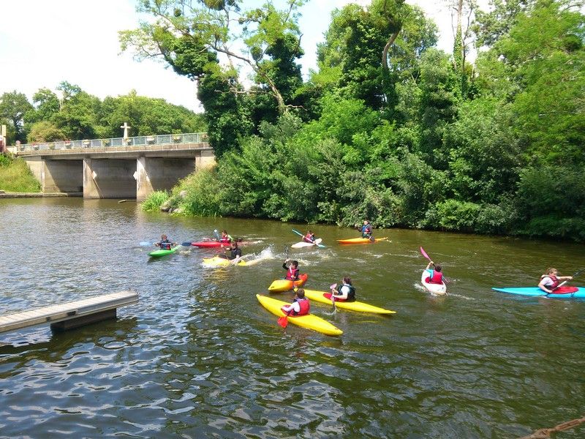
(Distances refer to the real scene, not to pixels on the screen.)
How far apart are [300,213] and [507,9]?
31902 millimetres

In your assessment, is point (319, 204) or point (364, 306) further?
point (319, 204)

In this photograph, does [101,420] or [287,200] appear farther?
[287,200]

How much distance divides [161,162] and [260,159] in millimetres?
19883

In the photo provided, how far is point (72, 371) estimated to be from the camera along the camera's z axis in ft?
27.9

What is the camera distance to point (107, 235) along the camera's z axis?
25.1m

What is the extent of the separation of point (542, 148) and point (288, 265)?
15.0 meters

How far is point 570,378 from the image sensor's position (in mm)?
8125

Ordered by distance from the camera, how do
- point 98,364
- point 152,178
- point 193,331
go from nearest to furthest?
point 98,364 < point 193,331 < point 152,178

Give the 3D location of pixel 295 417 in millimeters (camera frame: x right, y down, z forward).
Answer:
(39, 3002, 7004)

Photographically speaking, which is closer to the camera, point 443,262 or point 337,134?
point 443,262

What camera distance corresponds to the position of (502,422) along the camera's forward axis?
677 cm

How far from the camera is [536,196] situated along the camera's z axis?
72.0ft

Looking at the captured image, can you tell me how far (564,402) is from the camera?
7.32 meters

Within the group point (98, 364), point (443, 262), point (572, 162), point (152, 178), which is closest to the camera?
point (98, 364)

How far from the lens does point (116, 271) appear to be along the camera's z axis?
16562mm

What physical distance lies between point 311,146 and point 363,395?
79.0 ft

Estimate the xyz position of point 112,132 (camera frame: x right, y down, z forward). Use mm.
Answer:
(-27547, -13409, 70812)

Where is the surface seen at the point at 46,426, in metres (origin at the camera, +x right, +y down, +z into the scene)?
(-3.61, 3.04, 6.77)

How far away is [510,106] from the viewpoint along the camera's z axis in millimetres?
23594

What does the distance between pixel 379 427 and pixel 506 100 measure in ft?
82.3

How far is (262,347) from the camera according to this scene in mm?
9672

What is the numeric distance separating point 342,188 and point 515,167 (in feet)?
31.7
